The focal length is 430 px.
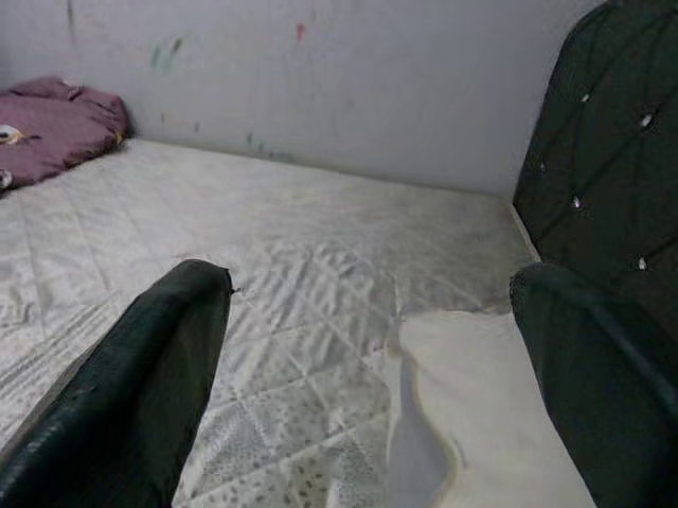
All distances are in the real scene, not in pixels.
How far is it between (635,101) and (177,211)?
36.12 inches

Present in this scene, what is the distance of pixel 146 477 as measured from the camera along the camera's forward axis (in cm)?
6.4

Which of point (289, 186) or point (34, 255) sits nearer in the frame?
point (34, 255)

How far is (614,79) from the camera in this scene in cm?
77.7

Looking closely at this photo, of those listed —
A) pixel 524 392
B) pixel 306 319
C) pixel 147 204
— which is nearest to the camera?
pixel 524 392

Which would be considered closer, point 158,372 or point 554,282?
point 158,372

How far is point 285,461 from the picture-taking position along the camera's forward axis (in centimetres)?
49.2

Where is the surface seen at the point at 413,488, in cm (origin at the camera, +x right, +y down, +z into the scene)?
(6.2, 20.2, 36.4)

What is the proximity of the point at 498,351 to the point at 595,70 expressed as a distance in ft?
2.283

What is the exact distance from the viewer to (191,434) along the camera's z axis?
81 mm

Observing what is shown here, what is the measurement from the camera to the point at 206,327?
0.279 ft

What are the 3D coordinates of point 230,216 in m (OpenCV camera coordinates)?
(-0.254, -0.076, 1.001)

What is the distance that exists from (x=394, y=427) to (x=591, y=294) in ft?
1.403

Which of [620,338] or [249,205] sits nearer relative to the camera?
[620,338]

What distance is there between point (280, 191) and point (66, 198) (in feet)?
1.653

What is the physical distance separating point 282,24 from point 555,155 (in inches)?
31.75

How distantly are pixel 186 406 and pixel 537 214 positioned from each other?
3.541ft

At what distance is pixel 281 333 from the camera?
0.674 metres

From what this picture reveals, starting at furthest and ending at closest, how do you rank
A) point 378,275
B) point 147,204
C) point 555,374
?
point 147,204 → point 378,275 → point 555,374

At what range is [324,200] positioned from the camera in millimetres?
1133

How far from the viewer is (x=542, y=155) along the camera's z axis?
106.2cm

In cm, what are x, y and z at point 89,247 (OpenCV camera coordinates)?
(-48.4, -0.4, 83.2)

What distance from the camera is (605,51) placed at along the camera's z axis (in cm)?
83.1
